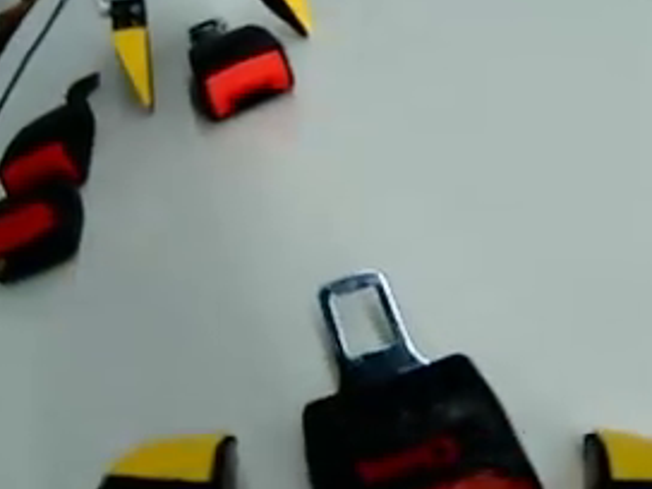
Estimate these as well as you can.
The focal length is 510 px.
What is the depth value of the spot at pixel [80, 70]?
Somewhere near 376 mm.
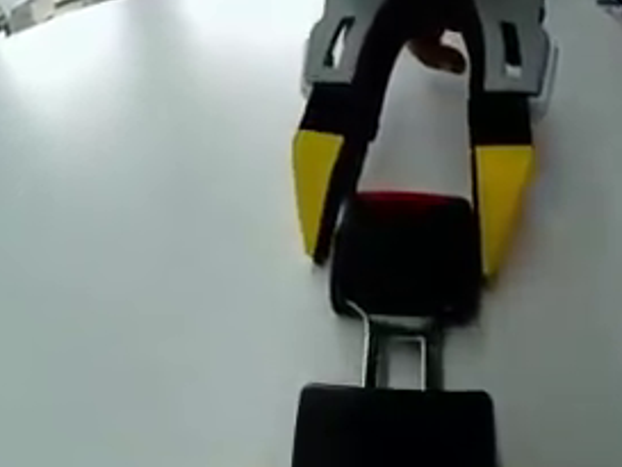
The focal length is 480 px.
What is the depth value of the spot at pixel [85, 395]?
Somewhere near 156 mm.
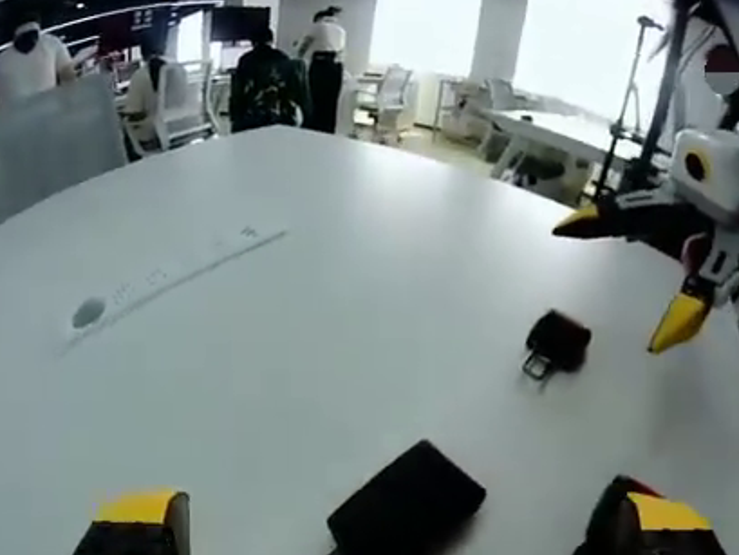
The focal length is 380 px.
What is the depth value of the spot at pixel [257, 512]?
Somewhere near 181 mm.
